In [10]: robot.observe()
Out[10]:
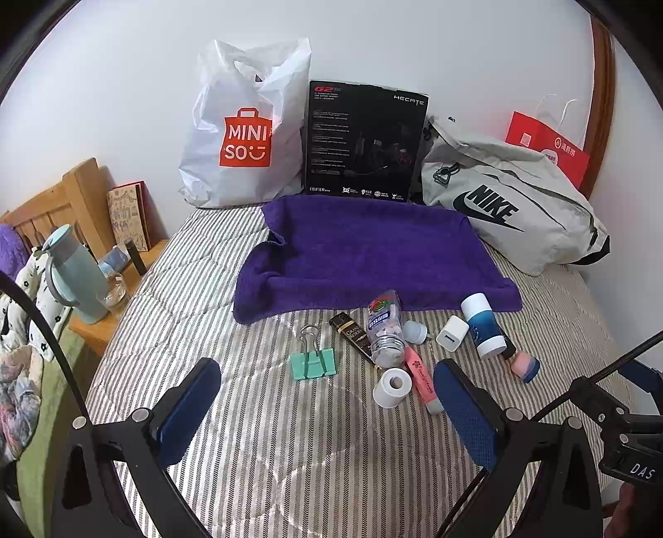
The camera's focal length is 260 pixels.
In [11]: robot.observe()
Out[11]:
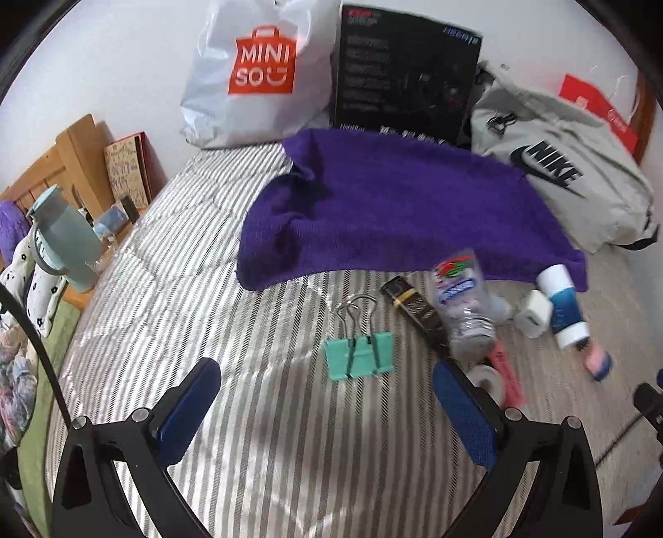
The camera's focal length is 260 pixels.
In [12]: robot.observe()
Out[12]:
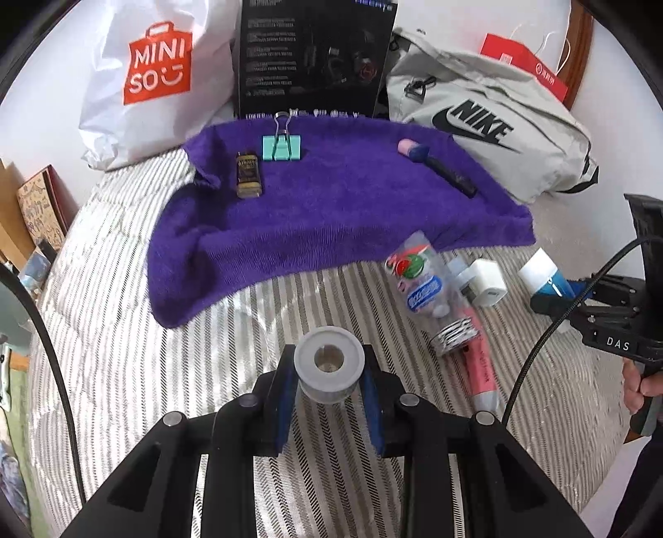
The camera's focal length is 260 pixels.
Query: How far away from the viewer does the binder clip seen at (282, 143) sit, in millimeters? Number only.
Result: 244
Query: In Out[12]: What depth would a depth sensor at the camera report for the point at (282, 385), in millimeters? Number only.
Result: 85
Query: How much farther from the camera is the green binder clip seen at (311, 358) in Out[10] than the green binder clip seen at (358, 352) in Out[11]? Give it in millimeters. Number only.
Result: 87
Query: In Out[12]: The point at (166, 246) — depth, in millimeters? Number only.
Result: 126
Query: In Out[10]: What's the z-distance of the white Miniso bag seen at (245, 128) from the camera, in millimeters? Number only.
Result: 333
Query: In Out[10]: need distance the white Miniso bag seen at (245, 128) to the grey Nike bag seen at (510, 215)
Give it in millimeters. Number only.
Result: 466
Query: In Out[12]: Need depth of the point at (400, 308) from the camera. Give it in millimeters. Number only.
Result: 175
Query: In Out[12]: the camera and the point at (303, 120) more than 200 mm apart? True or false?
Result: True.
